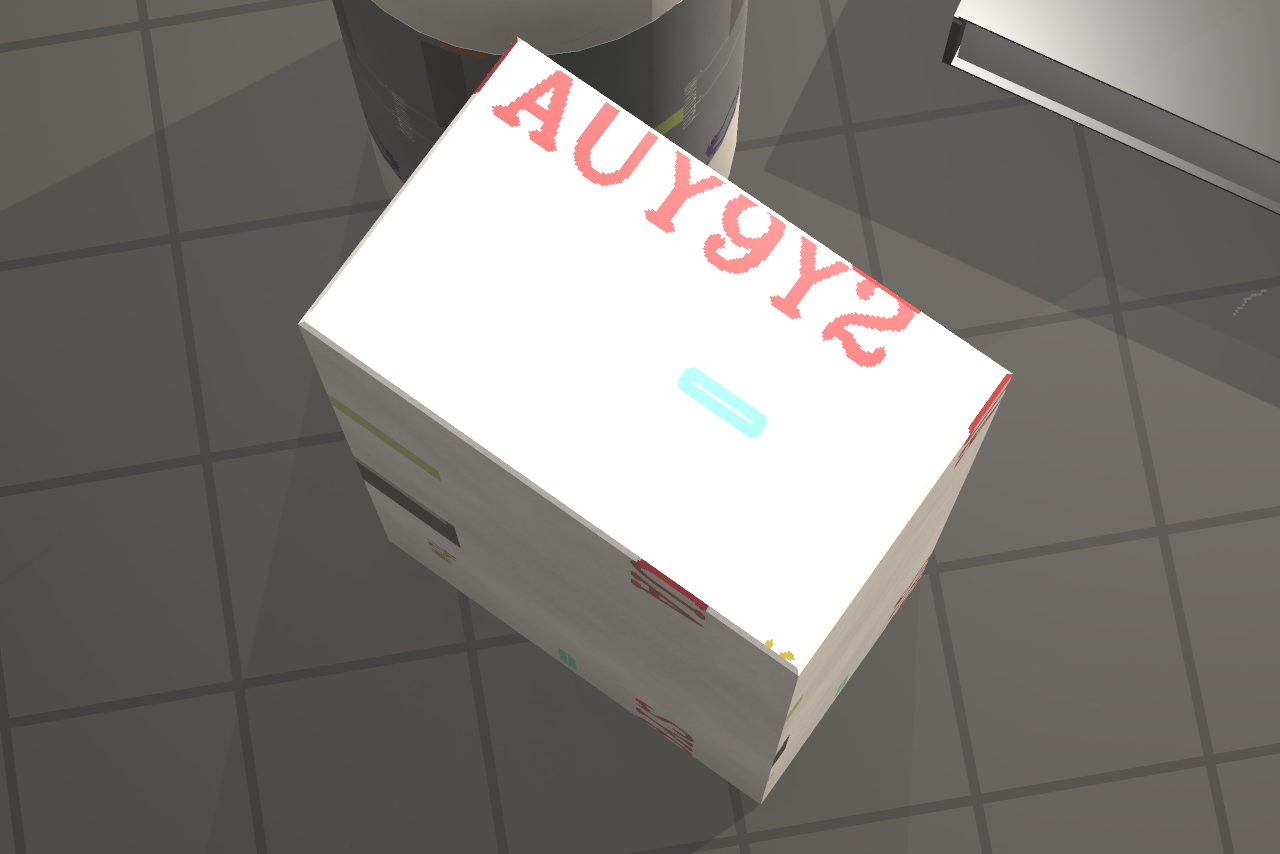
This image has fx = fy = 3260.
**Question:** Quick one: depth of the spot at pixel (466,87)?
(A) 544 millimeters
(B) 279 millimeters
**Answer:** A

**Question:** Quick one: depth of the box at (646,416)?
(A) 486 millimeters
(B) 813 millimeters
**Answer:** A

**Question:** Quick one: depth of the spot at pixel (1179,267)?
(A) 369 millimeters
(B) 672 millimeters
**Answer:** B

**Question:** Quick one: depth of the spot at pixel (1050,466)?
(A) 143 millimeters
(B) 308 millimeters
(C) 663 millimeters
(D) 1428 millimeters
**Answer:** C

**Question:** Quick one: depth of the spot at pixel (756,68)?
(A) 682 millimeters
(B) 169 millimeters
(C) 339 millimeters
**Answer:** A

